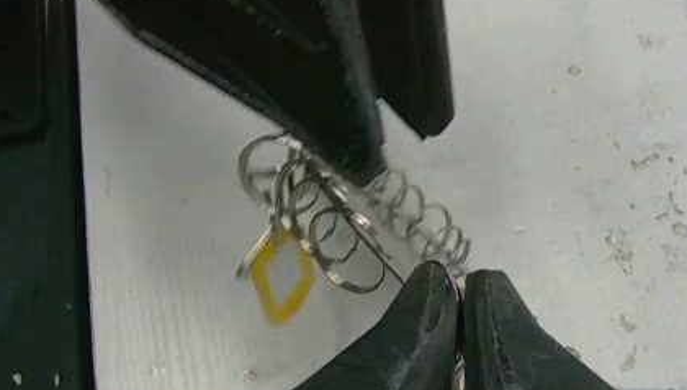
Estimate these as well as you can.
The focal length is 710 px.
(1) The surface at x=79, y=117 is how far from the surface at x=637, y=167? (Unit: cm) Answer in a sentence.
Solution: Measured point to point, the surface at x=637, y=167 and the surface at x=79, y=117 are 26.8 cm apart.
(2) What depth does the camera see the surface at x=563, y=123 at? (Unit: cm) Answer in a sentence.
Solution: The range from the camera to the surface at x=563, y=123 is 33.8 cm.
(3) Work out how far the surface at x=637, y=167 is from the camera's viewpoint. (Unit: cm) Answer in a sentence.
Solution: Measured from the camera, the surface at x=637, y=167 is 32.4 cm away.
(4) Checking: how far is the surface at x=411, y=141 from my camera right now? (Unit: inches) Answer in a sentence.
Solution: From where the picture was taken, the surface at x=411, y=141 is about 13.4 in away.
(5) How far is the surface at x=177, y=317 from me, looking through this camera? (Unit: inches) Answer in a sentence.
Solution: The camera is separated from the surface at x=177, y=317 by 12.1 in.
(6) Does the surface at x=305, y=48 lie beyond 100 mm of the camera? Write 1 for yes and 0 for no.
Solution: 1
